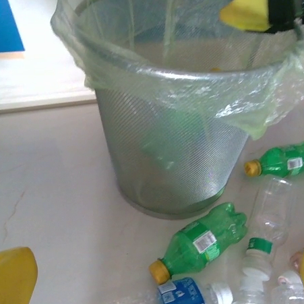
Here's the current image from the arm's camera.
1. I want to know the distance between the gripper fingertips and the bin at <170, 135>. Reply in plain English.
Estimated at 203 mm.
